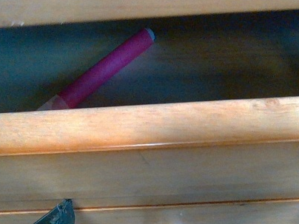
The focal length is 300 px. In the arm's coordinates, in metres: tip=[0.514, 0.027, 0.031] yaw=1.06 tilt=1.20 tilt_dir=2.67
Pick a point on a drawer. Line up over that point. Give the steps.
Drawer: at (166, 126)
Going straight down, the gripper lands at: (190, 206)
Error right in the picture ≈ -0.004 m
Error up in the picture ≈ 0.001 m
Picture right, in the arm's axes = (cos(yaw), sin(yaw)) = (cos(1.06), sin(1.06)) = (0.489, 0.872)
Picture up, in the arm's axes = (-sin(yaw), cos(yaw)) = (-0.872, 0.489)
Move = error right × picture right + error up × picture up = -0.004 × (0.489, 0.872) + 0.001 × (-0.872, 0.489) = (-0.003, -0.003) m
Goal = tip + move = (0.514, 0.027) + (-0.003, -0.003) = (0.511, 0.024) m
Distance to move = √((-0.003)² + (-0.003)²) = 0.004 m
Lined up already (within 0.02 m)? 0.004 < 0.02, so yes
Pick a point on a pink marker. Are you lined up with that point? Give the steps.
Pink marker: at (103, 69)
Going straight down, the gripper lands at: (190, 206)
Error right in the picture ≈ -0.059 m
Error up in the picture ≈ 0.132 m
Picture right, in the arm's axes = (cos(yaw), sin(yaw)) = (cos(1.06), sin(1.06)) = (0.489, 0.872)
Picture up, in the arm's axes = (-sin(yaw), cos(yaw)) = (-0.872, 0.489)
Move = error right × picture right + error up × picture up = -0.059 × (0.489, 0.872) + 0.132 × (-0.872, 0.489) = (-0.144, 0.013) m
Goal = tip + move = (0.514, 0.027) + (-0.144, 0.013) = (0.370, 0.040) m
Distance to move = √((-0.144)² + 0.013²) = 0.145 m
Lined up (within 0.02 m)? 0.145 ≥ 0.02, so no
